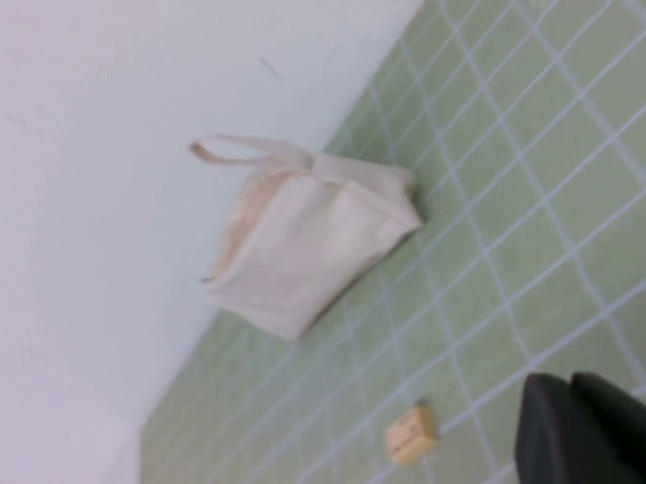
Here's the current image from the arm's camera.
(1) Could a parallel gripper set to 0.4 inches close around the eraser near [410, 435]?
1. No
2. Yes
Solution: 1
